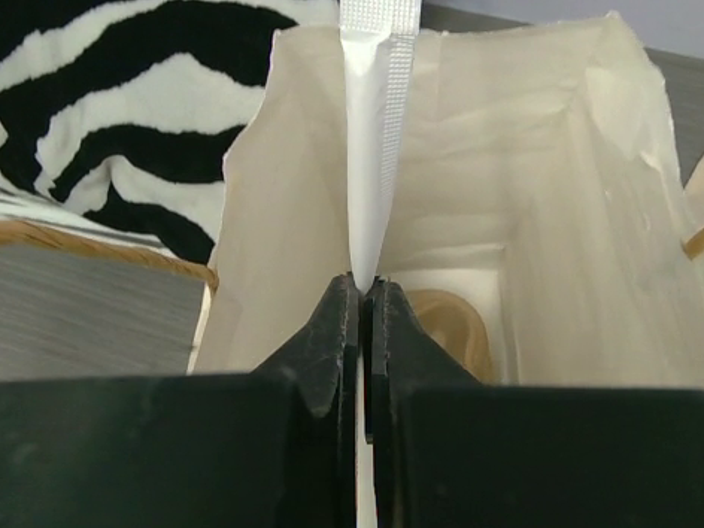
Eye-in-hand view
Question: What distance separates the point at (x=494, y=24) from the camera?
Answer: Approx. 55 centimeters.

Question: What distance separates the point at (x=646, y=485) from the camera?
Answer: Approx. 3 centimeters.

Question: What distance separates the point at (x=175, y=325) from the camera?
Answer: Approx. 50 centimeters.

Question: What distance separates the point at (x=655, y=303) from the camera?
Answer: Approx. 19 centimeters.

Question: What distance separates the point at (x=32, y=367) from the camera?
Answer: Approx. 51 centimeters.

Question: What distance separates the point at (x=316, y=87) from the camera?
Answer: Approx. 22 centimeters.

